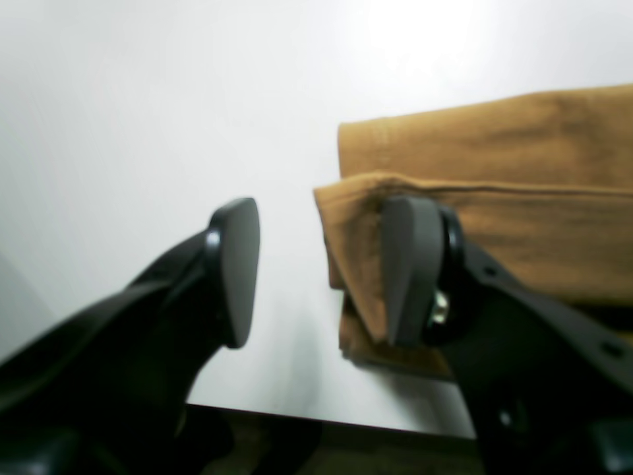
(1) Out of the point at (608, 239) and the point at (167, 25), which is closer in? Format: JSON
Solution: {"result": "point at (608, 239)"}
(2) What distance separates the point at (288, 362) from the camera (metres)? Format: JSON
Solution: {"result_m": 0.185}
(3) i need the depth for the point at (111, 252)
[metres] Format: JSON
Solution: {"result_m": 0.219}
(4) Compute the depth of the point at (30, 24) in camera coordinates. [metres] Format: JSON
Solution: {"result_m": 0.233}
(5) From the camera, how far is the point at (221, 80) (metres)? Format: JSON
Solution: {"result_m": 0.189}
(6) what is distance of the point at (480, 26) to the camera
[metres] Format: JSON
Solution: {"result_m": 0.147}
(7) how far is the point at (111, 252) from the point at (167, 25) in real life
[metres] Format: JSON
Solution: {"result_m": 0.133}
